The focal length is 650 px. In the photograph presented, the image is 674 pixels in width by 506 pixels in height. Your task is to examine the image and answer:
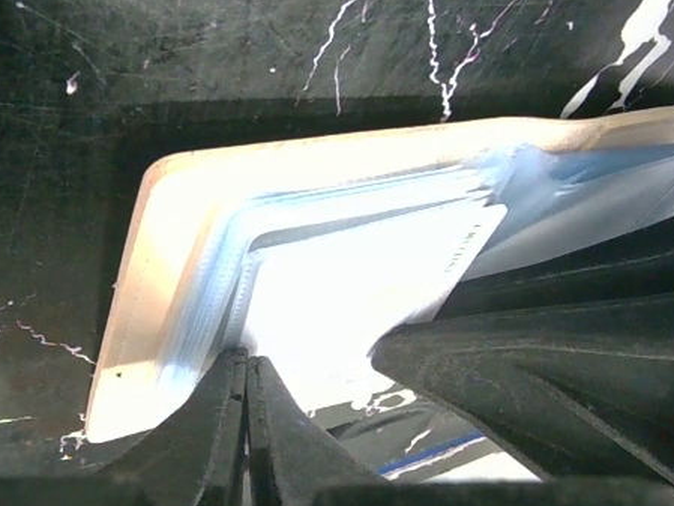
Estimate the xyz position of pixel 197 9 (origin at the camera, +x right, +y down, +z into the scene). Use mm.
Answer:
(-19, -32, 86)

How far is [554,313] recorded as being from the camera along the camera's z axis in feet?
0.491

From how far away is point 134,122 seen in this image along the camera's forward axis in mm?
94

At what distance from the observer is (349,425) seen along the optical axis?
0.267 meters

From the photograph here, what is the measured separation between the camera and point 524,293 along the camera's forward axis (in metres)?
0.164

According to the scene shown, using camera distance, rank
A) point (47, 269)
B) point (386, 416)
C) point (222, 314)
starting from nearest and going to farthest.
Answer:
point (47, 269)
point (222, 314)
point (386, 416)

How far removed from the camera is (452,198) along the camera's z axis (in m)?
0.135

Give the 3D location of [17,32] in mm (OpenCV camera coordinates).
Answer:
(-38, -27, 75)

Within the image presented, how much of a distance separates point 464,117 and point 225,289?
0.191ft

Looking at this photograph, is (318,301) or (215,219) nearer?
(215,219)

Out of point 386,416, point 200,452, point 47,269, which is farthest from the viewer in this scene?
point 386,416

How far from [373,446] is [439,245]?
0.628 ft

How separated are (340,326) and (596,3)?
0.083m

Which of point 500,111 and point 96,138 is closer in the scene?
point 96,138

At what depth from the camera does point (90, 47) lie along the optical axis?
0.082 metres

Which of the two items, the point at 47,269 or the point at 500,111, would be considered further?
the point at 500,111

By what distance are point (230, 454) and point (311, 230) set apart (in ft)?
0.149

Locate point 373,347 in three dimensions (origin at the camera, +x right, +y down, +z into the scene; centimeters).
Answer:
(0.9, 2.5, 17.3)

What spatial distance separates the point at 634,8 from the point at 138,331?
0.115 m

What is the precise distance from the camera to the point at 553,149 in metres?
0.148

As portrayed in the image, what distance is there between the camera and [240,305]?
129mm

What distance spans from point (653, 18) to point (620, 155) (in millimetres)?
32

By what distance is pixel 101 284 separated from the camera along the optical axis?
4.68 inches
